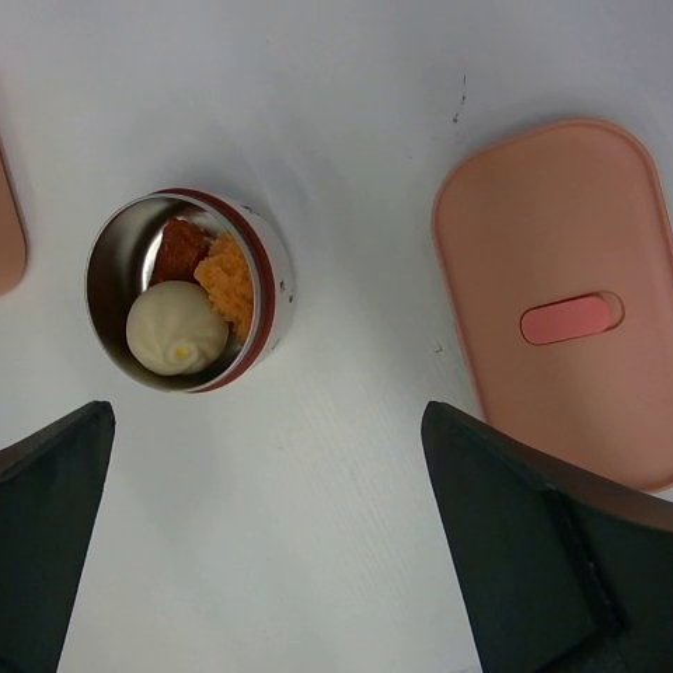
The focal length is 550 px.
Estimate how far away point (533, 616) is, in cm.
8.8
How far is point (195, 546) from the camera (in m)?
0.392
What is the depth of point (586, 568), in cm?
7.3
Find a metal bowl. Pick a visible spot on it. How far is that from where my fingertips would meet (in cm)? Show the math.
Where the fingertips would meet: pixel (265, 414), depth ≈ 14.9 cm
Metal bowl: pixel (124, 251), depth ≈ 33.2 cm
Forward = object depth - fingertip depth = 33.2 - 14.9 = 18.3 cm
Right of the fingertips ≈ -8.8 cm
Down from the fingertips ≈ -7.4 cm
Total distance = sqrt(forward^2 + right^2 + down^2) = sqrt(18.3^2 + (-8.8)^2 + (-7.4)^2) = 21.6 cm
